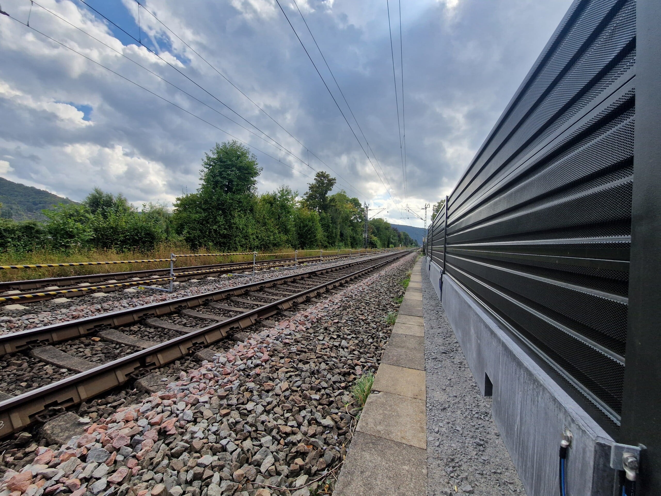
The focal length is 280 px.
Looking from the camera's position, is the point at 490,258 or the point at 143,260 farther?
the point at 143,260

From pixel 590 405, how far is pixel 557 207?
1076 mm

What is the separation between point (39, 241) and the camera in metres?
11.1

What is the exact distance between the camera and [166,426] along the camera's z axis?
2221mm

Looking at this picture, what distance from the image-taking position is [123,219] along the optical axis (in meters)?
13.6

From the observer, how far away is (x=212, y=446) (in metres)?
2.04

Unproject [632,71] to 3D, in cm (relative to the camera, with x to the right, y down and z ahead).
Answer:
(116, -68, 107)

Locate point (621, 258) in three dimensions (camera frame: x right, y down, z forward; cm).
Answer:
(117, 4, 112)

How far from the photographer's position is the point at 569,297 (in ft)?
4.91

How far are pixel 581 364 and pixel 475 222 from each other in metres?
3.00

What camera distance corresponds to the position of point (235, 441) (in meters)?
2.12

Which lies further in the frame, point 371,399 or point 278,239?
point 278,239

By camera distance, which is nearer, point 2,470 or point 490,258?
point 2,470

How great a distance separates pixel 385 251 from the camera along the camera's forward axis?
51.8 m

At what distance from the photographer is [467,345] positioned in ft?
11.2

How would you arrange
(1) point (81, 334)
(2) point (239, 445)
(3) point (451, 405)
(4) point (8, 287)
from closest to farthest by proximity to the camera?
(2) point (239, 445) → (3) point (451, 405) → (1) point (81, 334) → (4) point (8, 287)

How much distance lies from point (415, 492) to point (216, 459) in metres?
1.32

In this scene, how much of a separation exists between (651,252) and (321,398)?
103 inches

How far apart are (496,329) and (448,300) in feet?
9.87

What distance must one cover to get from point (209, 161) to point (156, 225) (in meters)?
7.37

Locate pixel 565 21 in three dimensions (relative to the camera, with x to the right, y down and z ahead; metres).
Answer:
(1.40, -1.35, 1.65)

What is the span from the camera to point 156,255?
13180 mm

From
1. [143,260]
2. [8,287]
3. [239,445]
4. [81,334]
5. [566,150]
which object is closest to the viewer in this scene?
[566,150]
